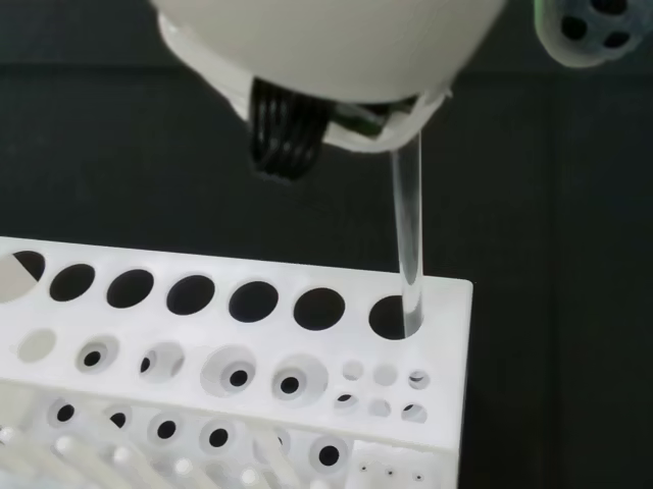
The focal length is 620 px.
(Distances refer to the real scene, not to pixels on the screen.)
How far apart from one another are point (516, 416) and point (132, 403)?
0.180 metres

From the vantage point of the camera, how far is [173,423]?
32.6 centimetres

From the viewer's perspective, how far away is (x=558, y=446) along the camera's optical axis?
0.294 meters

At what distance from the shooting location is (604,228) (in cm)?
36.6

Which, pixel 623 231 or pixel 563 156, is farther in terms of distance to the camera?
pixel 563 156

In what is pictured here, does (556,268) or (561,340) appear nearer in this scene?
(561,340)

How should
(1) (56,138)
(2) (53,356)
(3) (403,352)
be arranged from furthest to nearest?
(1) (56,138), (2) (53,356), (3) (403,352)

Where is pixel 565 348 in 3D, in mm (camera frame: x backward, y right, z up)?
(-324, 122, -54)

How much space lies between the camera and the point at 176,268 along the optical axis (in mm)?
278

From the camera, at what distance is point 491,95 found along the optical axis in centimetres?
44.9

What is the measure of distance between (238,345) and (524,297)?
0.569 ft

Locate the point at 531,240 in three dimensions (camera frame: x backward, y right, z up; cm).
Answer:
(-36.7, 11.9, 0.3)

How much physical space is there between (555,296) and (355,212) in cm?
13.1

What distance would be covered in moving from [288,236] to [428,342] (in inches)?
6.91

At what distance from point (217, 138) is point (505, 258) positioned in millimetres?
228

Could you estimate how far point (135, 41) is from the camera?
55.8 cm

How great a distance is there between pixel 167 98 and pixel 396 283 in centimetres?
32.0

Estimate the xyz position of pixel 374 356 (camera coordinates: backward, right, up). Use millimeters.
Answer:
(-238, 18, -42)

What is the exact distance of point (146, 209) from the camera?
428 mm

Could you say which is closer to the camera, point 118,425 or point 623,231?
point 118,425

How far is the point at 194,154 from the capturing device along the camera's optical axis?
456 millimetres

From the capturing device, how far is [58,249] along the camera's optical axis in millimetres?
294

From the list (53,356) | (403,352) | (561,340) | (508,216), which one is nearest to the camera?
(403,352)
